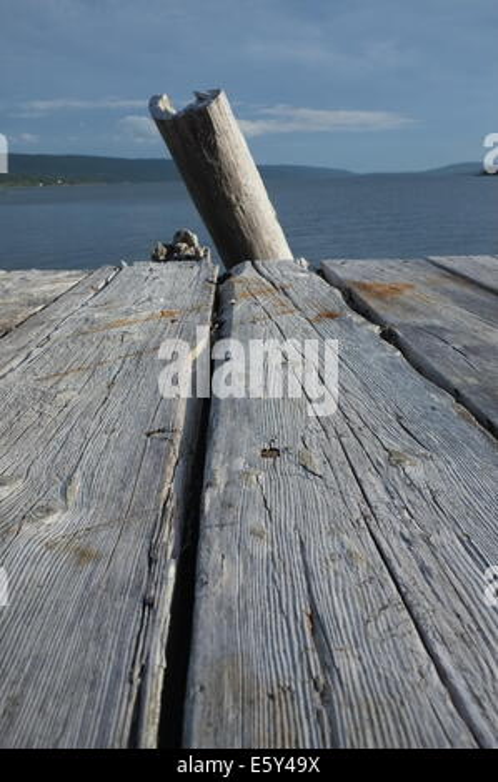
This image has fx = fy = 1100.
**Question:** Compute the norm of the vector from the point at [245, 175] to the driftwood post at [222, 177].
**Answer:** 0.06 m

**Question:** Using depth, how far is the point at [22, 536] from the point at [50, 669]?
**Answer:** 0.21 m

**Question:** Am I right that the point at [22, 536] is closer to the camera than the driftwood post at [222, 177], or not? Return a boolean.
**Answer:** True

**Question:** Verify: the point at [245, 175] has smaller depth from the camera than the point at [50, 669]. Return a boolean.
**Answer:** False

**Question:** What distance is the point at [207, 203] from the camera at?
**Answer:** 2.82 m

